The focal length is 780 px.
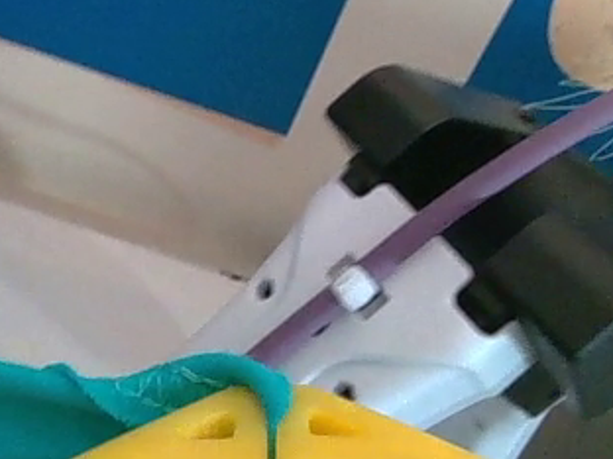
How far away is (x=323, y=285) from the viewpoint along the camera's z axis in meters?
0.20

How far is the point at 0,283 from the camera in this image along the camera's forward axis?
24.31 inches

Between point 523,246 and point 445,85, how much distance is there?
7.1cm

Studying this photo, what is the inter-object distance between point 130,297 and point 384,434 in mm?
602

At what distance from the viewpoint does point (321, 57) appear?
2.122 ft

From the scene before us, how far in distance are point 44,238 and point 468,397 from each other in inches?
21.20

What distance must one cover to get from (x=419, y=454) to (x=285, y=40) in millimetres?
590

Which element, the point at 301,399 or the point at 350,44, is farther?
the point at 350,44

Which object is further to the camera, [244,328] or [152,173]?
[152,173]

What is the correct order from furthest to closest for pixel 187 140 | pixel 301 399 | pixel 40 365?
1. pixel 187 140
2. pixel 40 365
3. pixel 301 399

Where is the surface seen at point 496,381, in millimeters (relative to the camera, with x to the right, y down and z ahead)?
(48, 38, 204)

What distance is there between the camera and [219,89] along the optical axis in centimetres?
66.8

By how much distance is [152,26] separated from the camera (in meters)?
0.63

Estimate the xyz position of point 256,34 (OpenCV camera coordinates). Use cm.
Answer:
(-4.2, -16.4, 63.5)

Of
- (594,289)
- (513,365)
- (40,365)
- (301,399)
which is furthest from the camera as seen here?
(40,365)

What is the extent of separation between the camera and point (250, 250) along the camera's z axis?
0.78m

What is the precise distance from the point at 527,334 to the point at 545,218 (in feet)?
0.09

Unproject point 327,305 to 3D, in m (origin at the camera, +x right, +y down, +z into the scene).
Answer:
(0.005, 0.019, 0.199)

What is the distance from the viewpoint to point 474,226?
25.7 cm

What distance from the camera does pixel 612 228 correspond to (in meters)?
0.21

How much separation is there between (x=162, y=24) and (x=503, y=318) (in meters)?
0.51

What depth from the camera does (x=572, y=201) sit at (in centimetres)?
24.3

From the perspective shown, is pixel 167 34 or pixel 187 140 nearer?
pixel 167 34
